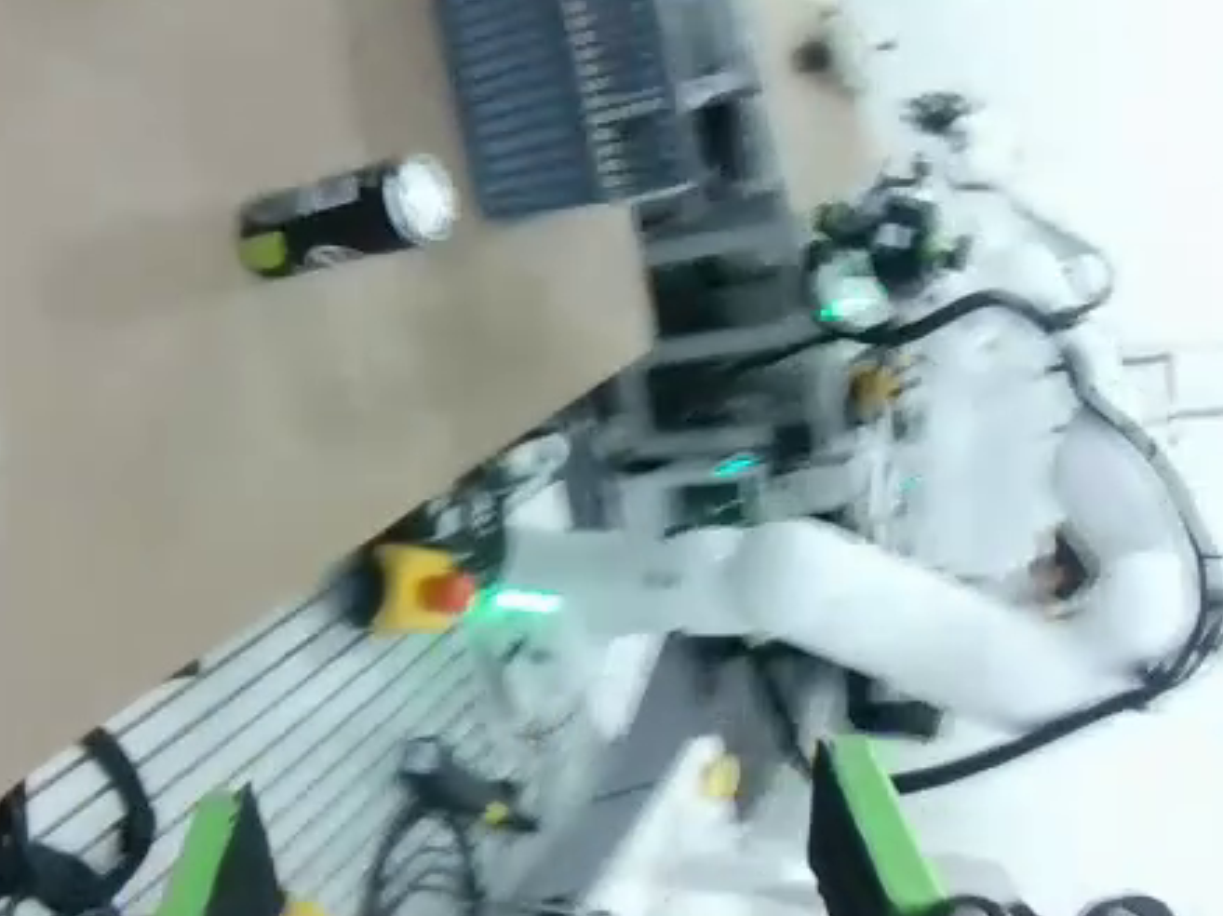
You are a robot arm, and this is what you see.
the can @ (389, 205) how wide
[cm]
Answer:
5.2
